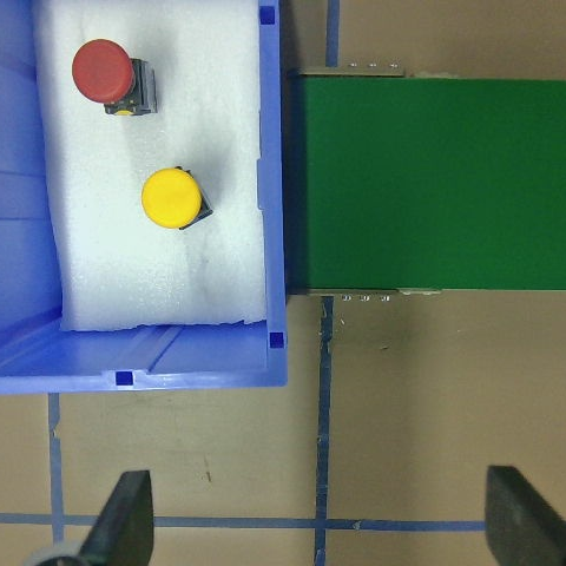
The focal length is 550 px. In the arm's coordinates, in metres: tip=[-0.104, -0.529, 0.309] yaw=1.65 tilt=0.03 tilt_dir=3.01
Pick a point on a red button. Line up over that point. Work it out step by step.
Red button: pixel (101, 67)
Going straight down, the gripper lands at: (292, 352)
Offset right in the image ≈ -0.116 m
Offset up in the image ≈ 0.180 m
Image right, in the arm's axes = (cos(yaw), sin(yaw)) = (cos(1.65), sin(1.65)) = (-0.079, 0.997)
Image up, in the arm's axes = (-sin(yaw), cos(yaw)) = (-0.997, -0.079)
Move = offset right × image right + offset up × image up = -0.116 × (-0.079, 0.997) + 0.180 × (-0.997, -0.079) = (-0.170, -0.130) m
Goal = tip + move = (-0.104, -0.529) + (-0.170, -0.130) = (-0.274, -0.659) m
Length of the move = √((-0.170)² + (-0.130)²) = 0.214 m
Already lined up (within 0.02 m)? 0.214 ≥ 0.02, so no
